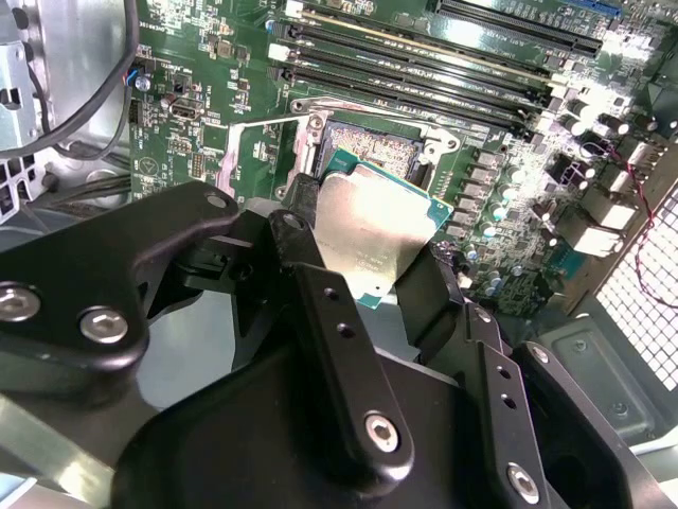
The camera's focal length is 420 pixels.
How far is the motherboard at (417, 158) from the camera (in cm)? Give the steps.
Real size ≈ 31.4 cm
Opposite edges: (132, 158), (660, 158)
Size in pixels = 660 − 132 = 528 px
Distance from the camera = focal length × real size ÷ size in pixels = 420 × 31.4 ÷ 528 = 25.0 cm
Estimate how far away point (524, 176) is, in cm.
26.4
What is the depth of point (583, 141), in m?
0.25
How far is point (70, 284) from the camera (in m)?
0.07
